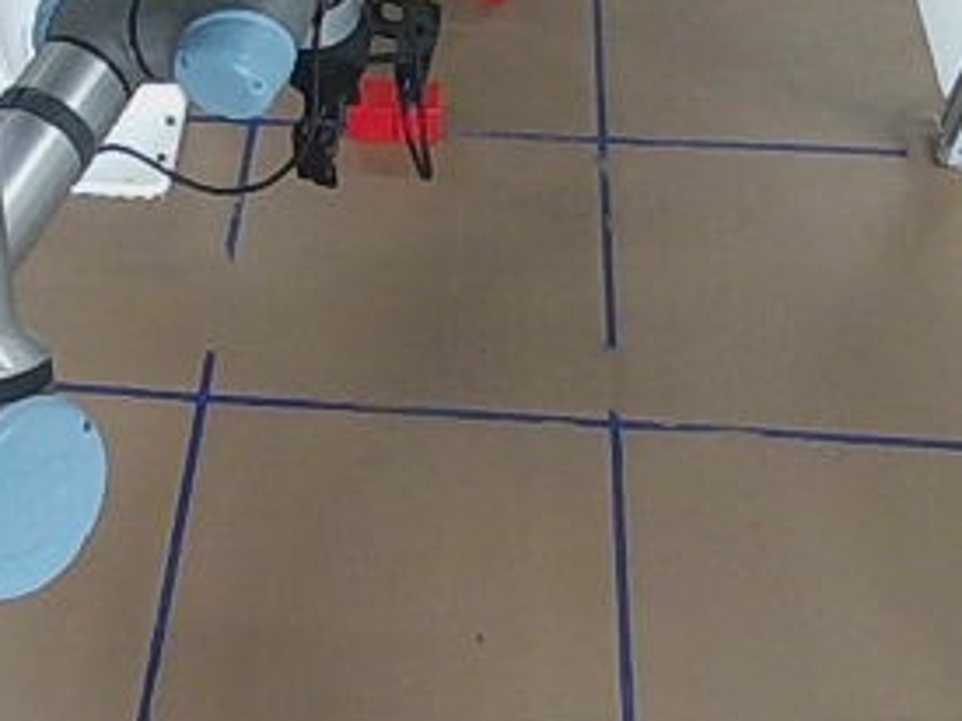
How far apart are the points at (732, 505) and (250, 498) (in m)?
0.443
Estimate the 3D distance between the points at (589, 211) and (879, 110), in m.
0.389
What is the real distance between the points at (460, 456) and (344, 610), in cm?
19.3
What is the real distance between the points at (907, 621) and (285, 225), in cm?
73.2
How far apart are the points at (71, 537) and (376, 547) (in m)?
0.456
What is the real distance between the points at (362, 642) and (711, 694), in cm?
29.6
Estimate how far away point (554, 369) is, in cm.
127.3
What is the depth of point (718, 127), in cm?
148.6
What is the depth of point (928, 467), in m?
1.215
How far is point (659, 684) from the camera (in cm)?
108.4
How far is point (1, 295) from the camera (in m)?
0.696
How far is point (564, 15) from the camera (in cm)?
159.1
